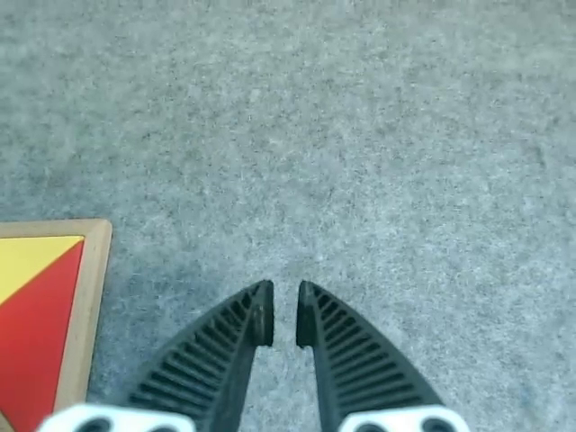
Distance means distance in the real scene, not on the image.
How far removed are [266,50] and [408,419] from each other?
25.1 centimetres

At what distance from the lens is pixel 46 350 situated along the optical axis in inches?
7.17

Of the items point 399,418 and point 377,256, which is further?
point 377,256

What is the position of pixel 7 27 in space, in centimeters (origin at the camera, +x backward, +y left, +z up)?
(-28.1, 20.3, 13.2)

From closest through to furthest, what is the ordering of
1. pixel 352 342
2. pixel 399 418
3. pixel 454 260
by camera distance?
pixel 399 418 → pixel 352 342 → pixel 454 260

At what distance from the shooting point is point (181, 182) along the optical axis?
0.229m

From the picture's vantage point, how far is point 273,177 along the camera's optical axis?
9.08 inches

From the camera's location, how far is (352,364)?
0.092 meters

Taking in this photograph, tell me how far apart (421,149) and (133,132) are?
0.563 ft

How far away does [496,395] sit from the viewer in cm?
18.3

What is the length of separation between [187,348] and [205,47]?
0.766 ft

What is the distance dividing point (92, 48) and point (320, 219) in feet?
0.642

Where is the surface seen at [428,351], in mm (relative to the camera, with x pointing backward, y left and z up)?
(-191, -61, -64)

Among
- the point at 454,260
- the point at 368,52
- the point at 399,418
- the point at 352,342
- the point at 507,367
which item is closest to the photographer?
the point at 399,418

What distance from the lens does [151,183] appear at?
0.228 metres

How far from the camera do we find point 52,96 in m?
0.254

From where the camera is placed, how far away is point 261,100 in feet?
0.837

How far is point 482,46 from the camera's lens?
0.276 meters

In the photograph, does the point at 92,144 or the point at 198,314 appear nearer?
the point at 198,314

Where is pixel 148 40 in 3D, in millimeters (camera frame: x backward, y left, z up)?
(-277, 101, 120)

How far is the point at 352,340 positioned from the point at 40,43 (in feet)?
0.972

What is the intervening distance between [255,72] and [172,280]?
14.4 centimetres

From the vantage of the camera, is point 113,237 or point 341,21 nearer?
point 113,237
